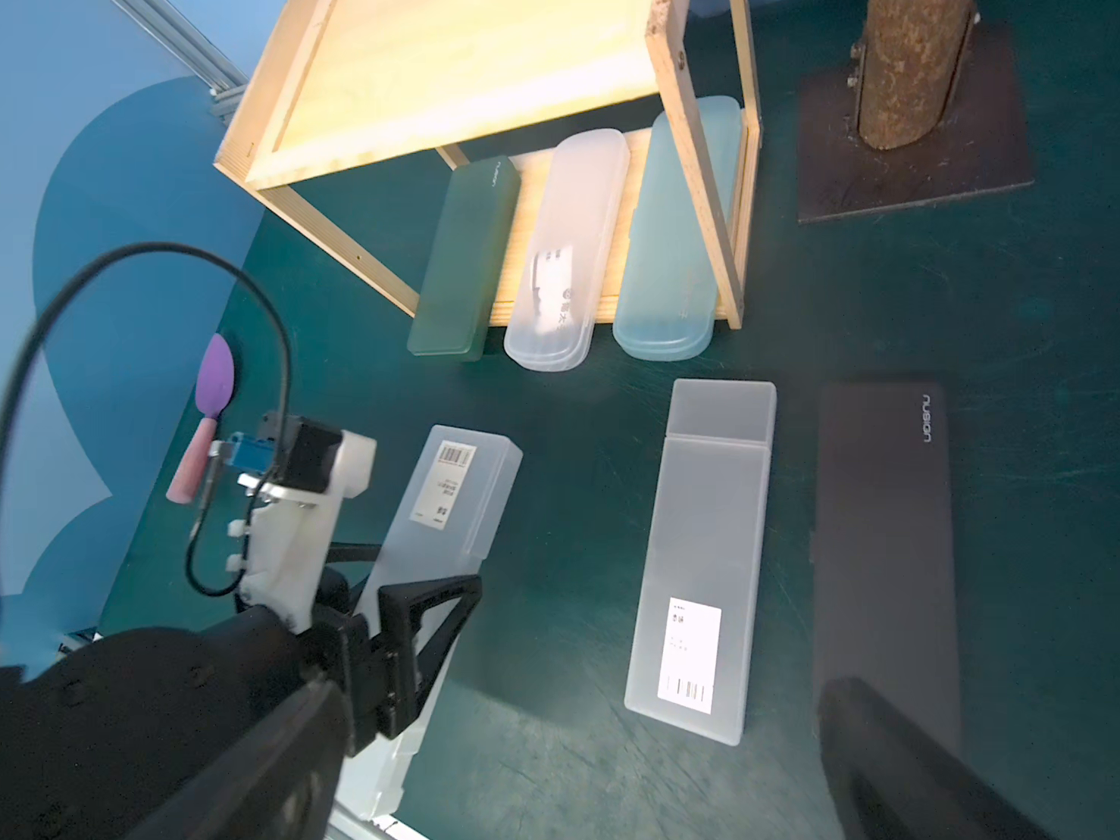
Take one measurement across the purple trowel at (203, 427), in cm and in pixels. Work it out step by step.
Physical size ≈ 21.1 cm
Edge pixels: (183, 504), (226, 342)
Apparent size = √((226 - 183)² + (504 - 342)²) = 168 px
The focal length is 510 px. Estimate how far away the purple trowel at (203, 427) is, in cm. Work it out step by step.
Distance = focal length × physical size / apparent size = 510 × 21.1 / 168 = 64.1 cm
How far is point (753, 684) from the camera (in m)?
0.318
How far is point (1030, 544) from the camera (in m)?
0.284
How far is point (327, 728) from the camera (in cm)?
9.2
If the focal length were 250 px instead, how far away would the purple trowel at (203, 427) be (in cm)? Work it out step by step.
Distance = focal length × physical size / apparent size = 250 × 21.1 / 168 = 31.4 cm
